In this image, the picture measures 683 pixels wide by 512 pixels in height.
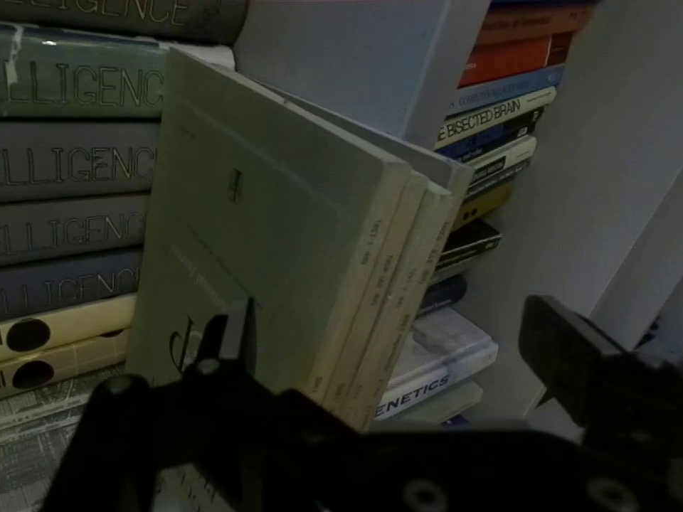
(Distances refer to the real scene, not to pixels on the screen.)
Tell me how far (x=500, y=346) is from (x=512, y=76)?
306 mm

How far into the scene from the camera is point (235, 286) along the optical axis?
0.214 m

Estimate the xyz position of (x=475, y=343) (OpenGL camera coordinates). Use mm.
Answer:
(155, -102, -586)

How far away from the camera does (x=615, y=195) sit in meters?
0.505

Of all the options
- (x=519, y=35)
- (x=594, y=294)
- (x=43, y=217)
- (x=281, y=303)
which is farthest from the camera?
(x=594, y=294)

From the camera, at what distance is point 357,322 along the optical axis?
0.175m

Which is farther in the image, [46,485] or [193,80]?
[46,485]

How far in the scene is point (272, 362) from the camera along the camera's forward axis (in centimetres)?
19.6

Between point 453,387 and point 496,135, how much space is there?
28.5cm

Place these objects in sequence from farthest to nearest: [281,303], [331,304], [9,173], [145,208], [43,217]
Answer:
[145,208] → [43,217] → [9,173] → [281,303] → [331,304]

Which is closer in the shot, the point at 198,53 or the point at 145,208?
the point at 198,53

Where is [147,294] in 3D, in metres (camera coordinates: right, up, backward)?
(-0.120, -0.024, -0.292)

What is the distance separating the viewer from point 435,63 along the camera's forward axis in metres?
0.186

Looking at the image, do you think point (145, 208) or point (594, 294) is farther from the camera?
point (594, 294)

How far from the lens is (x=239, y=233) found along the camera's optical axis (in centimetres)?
20.7

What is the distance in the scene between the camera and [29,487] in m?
0.280

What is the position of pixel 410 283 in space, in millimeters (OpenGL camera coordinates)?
(24, -10, -179)

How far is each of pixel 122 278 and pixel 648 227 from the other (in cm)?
47.8

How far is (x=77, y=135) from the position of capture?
9.23 inches

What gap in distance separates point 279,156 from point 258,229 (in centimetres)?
3.2

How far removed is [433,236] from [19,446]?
300mm

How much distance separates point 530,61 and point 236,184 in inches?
15.20

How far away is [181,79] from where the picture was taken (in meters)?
0.237
